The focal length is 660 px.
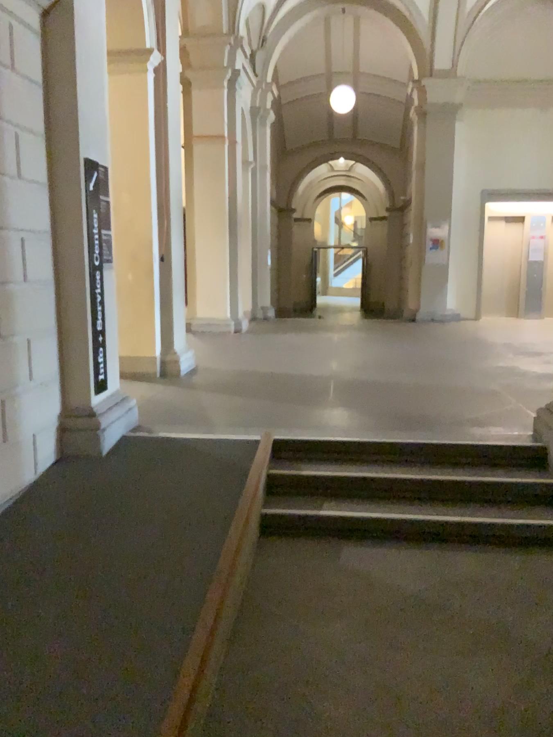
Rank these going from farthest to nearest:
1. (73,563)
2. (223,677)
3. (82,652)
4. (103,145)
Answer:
1. (103,145)
2. (73,563)
3. (223,677)
4. (82,652)

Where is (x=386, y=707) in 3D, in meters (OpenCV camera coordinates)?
(0.39, 1.22, 2.38)

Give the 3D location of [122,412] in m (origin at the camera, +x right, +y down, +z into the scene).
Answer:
(-1.03, 0.30, 4.41)

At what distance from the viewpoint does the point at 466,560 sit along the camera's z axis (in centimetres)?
354

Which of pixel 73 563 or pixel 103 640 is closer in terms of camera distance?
pixel 103 640

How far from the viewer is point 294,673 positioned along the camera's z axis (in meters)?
2.58

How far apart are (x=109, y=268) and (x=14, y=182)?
3.50 feet

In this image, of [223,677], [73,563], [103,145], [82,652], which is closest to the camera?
[82,652]

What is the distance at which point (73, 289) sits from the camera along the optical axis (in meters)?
4.18

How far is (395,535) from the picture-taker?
381cm

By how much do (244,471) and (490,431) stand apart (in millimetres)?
1814

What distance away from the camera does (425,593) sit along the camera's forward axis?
10.4 ft

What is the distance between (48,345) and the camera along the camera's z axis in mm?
3976

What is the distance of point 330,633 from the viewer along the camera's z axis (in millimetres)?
2843

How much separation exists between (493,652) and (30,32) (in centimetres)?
392

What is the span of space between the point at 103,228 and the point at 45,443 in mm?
1446

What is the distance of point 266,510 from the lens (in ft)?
13.3

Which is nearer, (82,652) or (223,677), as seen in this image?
(82,652)

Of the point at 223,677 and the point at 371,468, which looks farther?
the point at 371,468

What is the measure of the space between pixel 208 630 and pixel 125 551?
0.77m

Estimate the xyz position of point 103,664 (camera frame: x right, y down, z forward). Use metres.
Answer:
(-0.60, 1.03, 2.30)

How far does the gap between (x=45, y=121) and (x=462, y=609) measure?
3532mm

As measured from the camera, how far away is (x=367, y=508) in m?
4.01
